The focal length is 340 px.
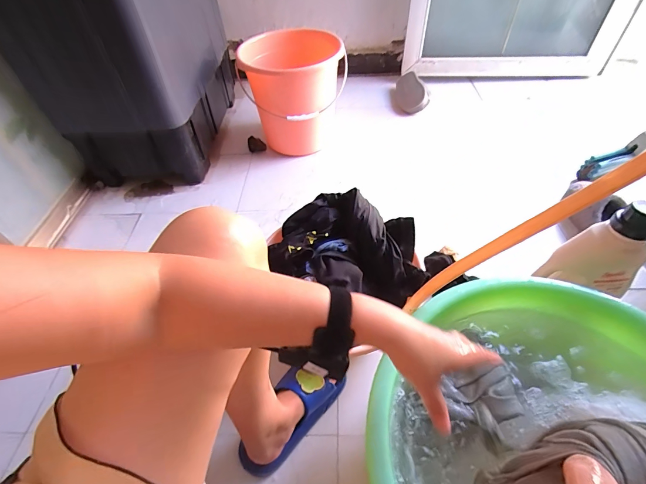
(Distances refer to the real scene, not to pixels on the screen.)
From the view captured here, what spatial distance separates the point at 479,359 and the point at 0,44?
1272 mm

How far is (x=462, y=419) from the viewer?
0.467m

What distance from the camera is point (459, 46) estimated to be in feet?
5.016

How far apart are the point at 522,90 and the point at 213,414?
152.5cm

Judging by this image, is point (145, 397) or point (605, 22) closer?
point (145, 397)

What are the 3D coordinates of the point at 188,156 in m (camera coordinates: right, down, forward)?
(-0.431, -0.276, 1.078)

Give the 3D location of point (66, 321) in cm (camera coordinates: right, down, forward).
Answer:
(-15.4, 4.8, 20.2)

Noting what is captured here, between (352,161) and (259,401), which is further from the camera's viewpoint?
(352,161)

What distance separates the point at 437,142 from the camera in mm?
1347

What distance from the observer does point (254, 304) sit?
269 mm

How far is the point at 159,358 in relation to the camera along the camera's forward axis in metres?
0.319

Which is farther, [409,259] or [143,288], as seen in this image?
[409,259]

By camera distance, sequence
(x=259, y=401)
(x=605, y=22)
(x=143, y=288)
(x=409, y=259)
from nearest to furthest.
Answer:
(x=143, y=288) → (x=259, y=401) → (x=409, y=259) → (x=605, y=22)

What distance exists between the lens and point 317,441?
610 millimetres

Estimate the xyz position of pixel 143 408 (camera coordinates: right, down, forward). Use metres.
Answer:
(-0.165, 0.153, 0.309)

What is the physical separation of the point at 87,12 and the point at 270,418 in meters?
1.065

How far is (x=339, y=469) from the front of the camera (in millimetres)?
579

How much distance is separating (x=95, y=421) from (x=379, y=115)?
1.315 meters

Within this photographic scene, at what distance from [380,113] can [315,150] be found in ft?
1.166

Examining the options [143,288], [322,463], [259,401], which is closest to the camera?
[143,288]

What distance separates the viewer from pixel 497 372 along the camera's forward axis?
502 millimetres

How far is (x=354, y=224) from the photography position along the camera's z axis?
683 millimetres

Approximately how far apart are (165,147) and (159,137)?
0.130ft
